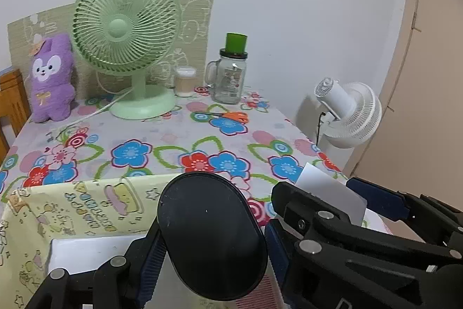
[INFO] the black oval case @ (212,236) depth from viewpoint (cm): 10
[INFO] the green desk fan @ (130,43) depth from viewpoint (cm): 31
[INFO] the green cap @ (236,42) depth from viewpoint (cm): 46
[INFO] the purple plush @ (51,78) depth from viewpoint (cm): 37
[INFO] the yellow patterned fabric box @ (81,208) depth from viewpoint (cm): 19
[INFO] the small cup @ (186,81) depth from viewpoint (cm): 54
